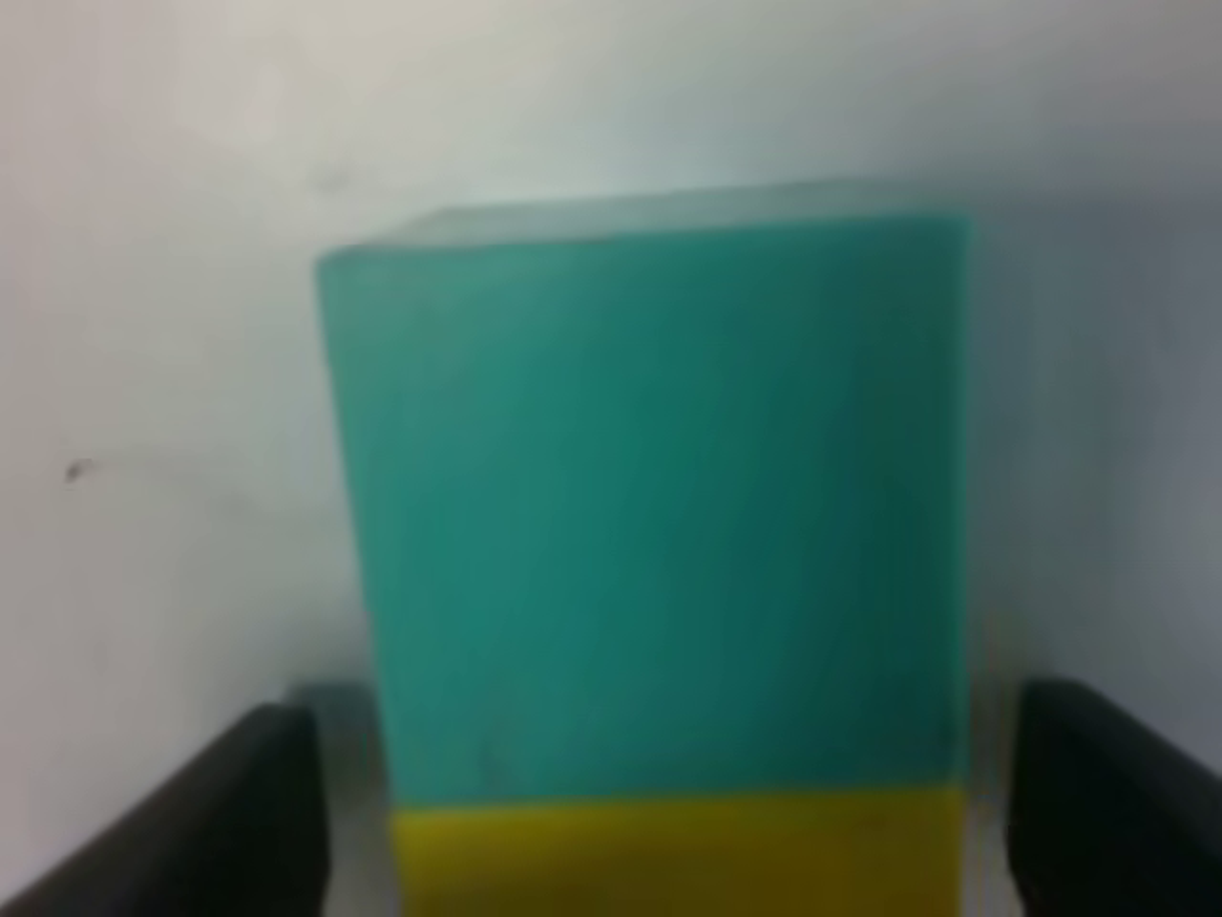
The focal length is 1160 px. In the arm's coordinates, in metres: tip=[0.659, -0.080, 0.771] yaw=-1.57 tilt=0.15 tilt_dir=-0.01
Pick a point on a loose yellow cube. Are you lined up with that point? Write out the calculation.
Loose yellow cube: pixel (676, 860)
Where the gripper would land: (639, 749)
Gap right in the image ≈ 0.002 m
Gap up in the image ≈ 0.002 m
Image right, in the arm's axes = (cos(yaw), sin(yaw)) = (cos(-1.57), sin(-1.57)) = (0.001, -1.000)
Image up, in the arm's axes = (-sin(yaw), cos(yaw)) = (1.000, 0.001)
Move = gap right × image right + gap up × image up = 0.002 × (0.001, -1.000) + 0.002 × (1.000, 0.001) = (0.002, -0.002) m
New position = tip + move = (0.659, -0.080) + (0.002, -0.002) = (0.661, -0.082) m
Length of the move = √(0.002² + (-0.002)²) = 0.003 m
Lined up (within 0.02 m)? 0.003 < 0.02, so yes
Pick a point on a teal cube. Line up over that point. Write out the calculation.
Teal cube: pixel (661, 507)
Where the gripper would land: (639, 749)
Gap right in the image ≈ 0.000 m
Gap up in the image ≈ 0.033 m
Image right, in the arm's axes = (cos(yaw), sin(yaw)) = (cos(-1.57), sin(-1.57)) = (0.001, -1.000)
Image up, in the arm's axes = (-sin(yaw), cos(yaw)) = (1.000, 0.001)
Move = gap right × image right + gap up × image up = 0.000 × (0.001, -1.000) + 0.033 × (1.000, 0.001) = (0.033, 0.000) m
New position = tip + move = (0.659, -0.080) + (0.033, 0.000) = (0.692, -0.080) m
Length of the move = √(0.033² + 0.000²) = 0.033 m
Already lined up (within 0.02 m)? 0.033 ≥ 0.02, so no
